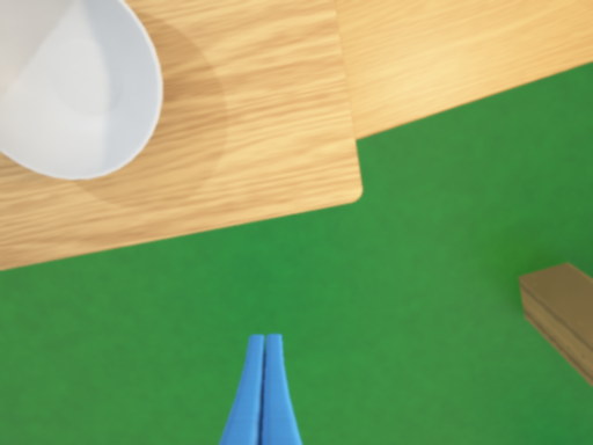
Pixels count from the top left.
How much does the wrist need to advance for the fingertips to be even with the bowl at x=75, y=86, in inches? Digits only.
14.2

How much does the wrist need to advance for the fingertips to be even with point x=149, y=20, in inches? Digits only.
14.8

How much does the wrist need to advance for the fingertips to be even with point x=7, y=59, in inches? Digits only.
13.8

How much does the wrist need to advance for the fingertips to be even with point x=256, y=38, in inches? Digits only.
14.6

